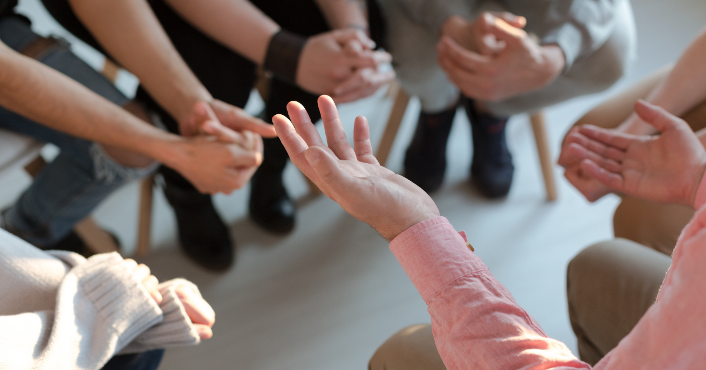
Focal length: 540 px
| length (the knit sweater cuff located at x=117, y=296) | 10 centimetres |
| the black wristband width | 5 centimetres |
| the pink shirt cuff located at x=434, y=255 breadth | 9 centimetres |
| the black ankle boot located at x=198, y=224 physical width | 9 centimetres |
